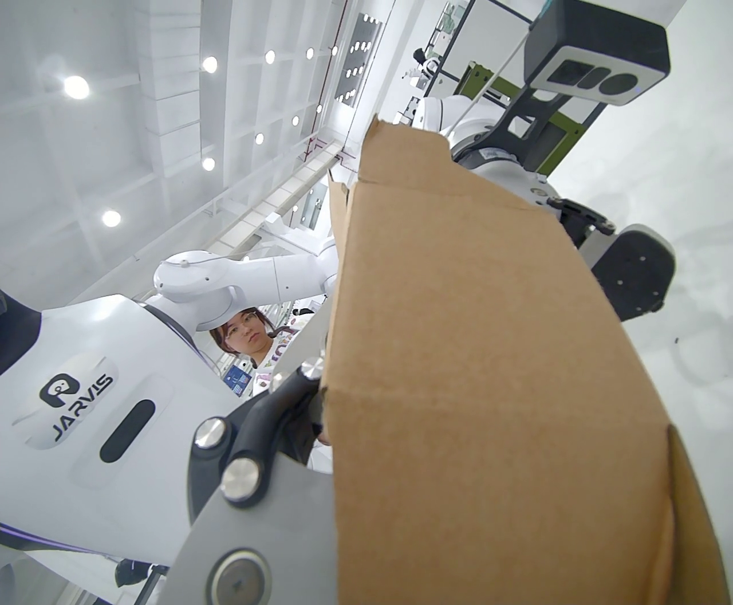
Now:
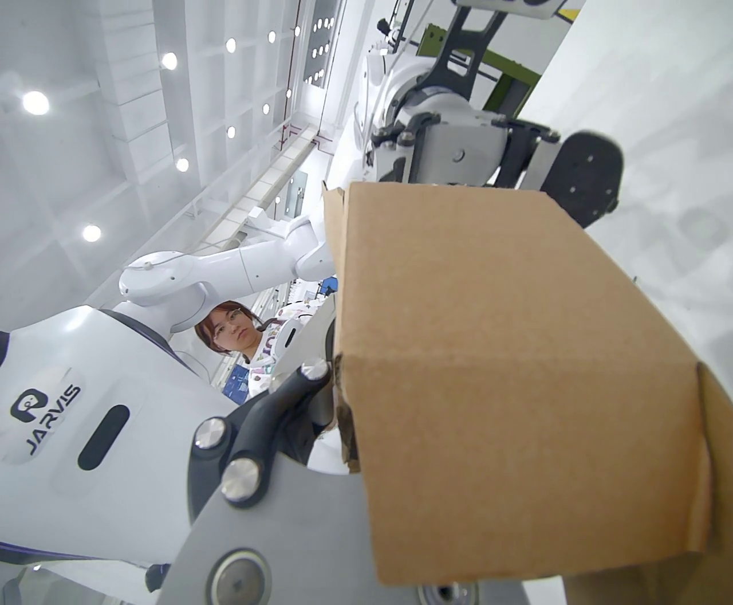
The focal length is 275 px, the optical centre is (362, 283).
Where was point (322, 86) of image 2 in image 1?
[351, 105]
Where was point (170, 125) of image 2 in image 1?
[202, 125]
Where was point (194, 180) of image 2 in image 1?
[218, 179]
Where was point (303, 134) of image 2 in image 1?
[328, 148]
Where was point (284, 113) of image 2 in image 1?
[312, 126]
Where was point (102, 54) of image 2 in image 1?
[146, 50]
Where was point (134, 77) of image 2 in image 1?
[174, 76]
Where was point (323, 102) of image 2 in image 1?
[351, 120]
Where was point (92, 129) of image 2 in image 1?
[127, 120]
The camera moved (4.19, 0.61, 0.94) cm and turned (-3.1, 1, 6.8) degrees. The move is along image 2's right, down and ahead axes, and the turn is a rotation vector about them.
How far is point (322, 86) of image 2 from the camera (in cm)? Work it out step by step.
Match in image 1: (351, 105)
Lens distortion: small
With the camera's turn undone = (351, 105) rotated by (3.1, -1, -6.8) degrees = (323, 86)
Disparity in x = 323 - 322 = 1 px, too small to triangulate
Depth by eye: about 540.2 cm
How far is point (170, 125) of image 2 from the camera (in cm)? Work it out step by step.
Match in image 1: (202, 125)
Lens distortion: too large to triangulate
Depth by eye: about 404.5 cm
